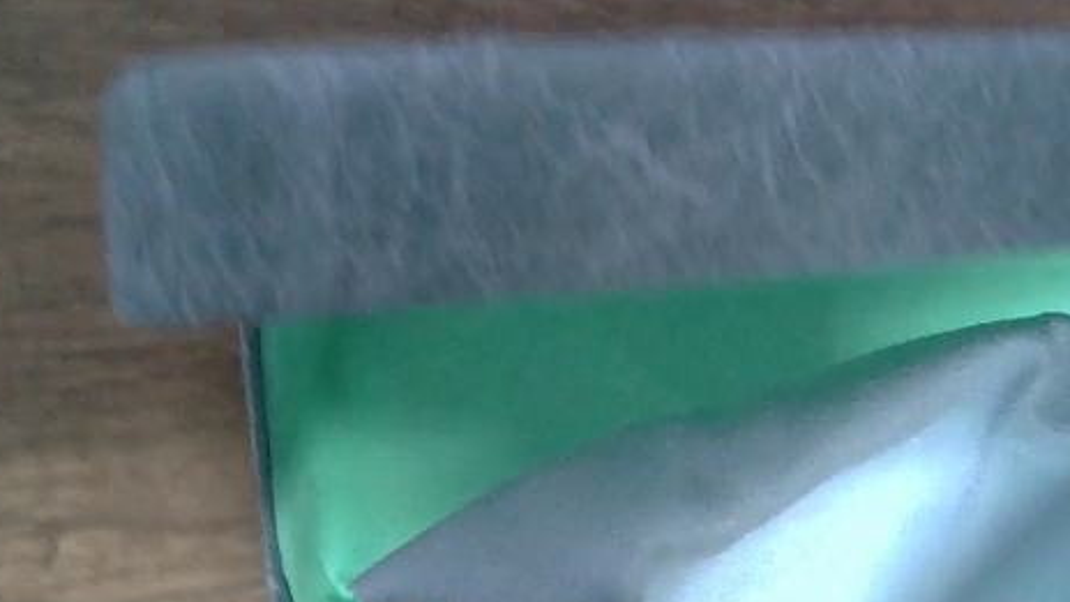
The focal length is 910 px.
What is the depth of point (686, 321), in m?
0.149
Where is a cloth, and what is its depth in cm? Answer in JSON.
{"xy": [990, 508], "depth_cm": 11.6}
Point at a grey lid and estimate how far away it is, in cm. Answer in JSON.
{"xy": [386, 174], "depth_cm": 5.7}
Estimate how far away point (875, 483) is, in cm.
10.6
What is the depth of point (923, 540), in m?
0.117
